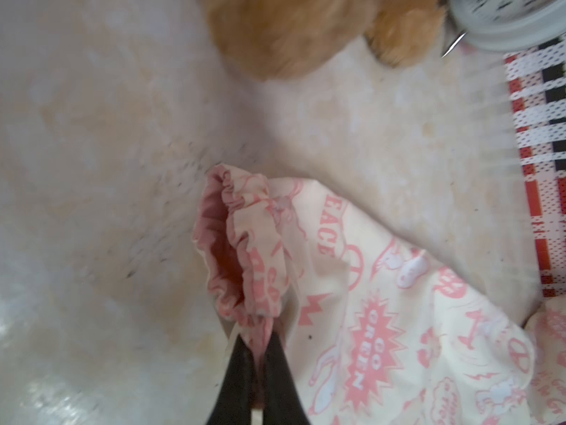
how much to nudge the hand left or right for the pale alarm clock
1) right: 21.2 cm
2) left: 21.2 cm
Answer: 1) right: 21.2 cm
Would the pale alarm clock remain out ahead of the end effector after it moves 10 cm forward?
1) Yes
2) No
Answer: 1) Yes
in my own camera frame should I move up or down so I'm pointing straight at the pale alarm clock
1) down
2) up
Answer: 2) up
